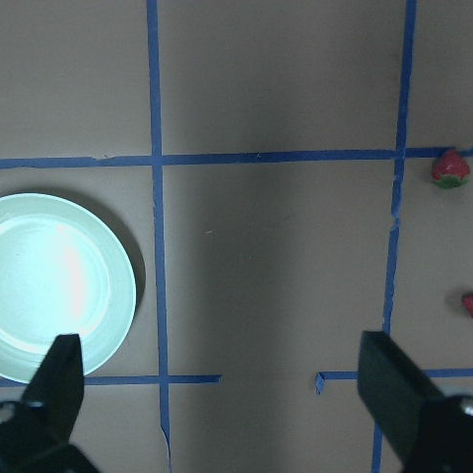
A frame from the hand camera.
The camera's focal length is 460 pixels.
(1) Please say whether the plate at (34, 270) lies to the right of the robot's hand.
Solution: no
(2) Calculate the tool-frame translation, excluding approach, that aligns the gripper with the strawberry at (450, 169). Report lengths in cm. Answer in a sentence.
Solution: Correction is 23 cm to the right and 4 cm up.
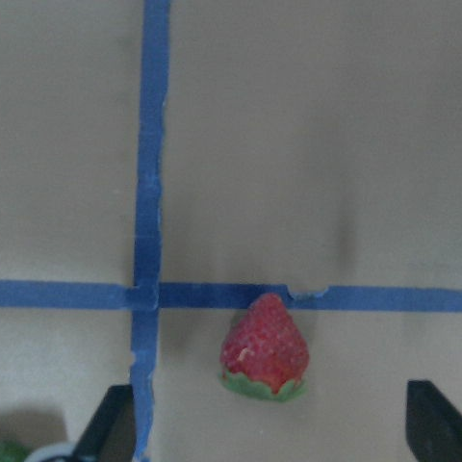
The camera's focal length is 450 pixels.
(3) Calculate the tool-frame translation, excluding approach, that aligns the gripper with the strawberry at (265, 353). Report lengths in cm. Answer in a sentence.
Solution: Correction is 0 cm to the left and 2 cm up.
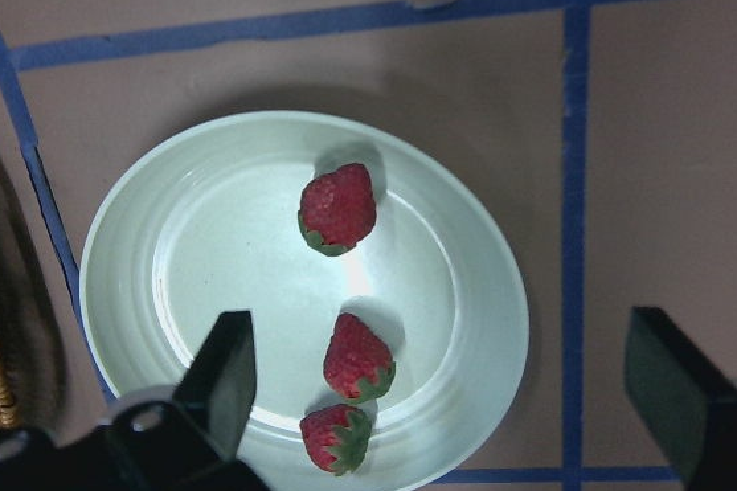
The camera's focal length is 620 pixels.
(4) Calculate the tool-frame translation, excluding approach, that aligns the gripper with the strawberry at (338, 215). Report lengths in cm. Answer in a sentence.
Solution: Correction is 3 cm to the left and 1 cm up.
